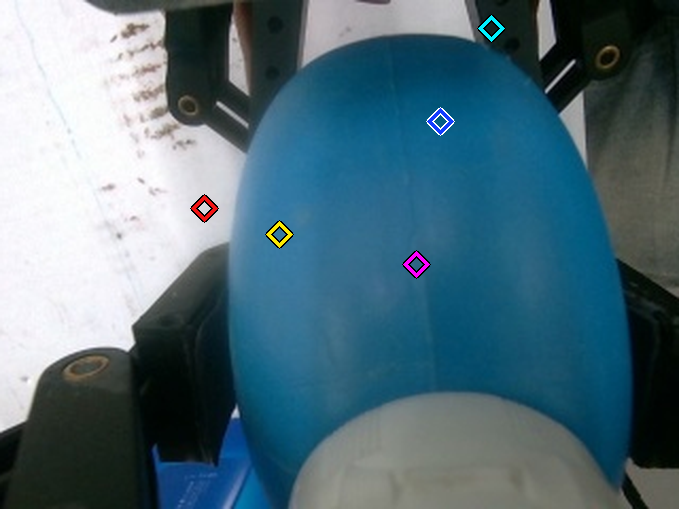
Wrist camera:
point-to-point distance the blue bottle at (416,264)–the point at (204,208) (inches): 10
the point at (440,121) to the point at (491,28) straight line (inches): 2
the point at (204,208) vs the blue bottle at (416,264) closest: blue bottle at (416,264)
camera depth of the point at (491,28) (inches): 4
